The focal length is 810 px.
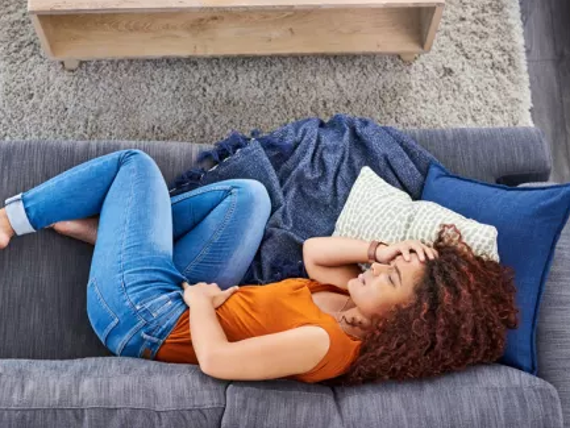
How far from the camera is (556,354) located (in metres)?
1.87

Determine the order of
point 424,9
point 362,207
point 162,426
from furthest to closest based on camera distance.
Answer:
point 424,9 → point 362,207 → point 162,426

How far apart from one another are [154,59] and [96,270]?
102 cm

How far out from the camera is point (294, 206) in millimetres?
2068

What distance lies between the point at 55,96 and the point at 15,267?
2.67 ft

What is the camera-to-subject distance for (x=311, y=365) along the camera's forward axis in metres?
1.64

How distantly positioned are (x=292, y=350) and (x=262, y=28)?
4.33 ft

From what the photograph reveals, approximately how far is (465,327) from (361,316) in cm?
22

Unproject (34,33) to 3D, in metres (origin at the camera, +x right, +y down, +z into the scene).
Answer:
(-0.85, -0.61, 2.67)

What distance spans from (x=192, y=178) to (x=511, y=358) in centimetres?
89

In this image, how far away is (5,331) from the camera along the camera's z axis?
195 centimetres

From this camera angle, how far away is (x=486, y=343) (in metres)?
1.72

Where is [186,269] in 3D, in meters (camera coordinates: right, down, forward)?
(-0.25, 0.14, 1.99)

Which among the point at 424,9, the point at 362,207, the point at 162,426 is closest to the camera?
the point at 162,426

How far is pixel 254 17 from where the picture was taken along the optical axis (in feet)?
8.53

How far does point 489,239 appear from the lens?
179cm

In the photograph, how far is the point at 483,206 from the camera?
74.4 inches

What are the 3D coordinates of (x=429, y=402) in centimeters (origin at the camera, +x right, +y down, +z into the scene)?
(29, 38, 164)

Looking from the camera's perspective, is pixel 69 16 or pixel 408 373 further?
pixel 69 16

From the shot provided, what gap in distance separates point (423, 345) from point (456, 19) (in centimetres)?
147

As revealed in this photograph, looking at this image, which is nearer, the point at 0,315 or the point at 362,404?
the point at 362,404

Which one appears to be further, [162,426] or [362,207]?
[362,207]

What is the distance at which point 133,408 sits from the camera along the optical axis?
62.5 inches
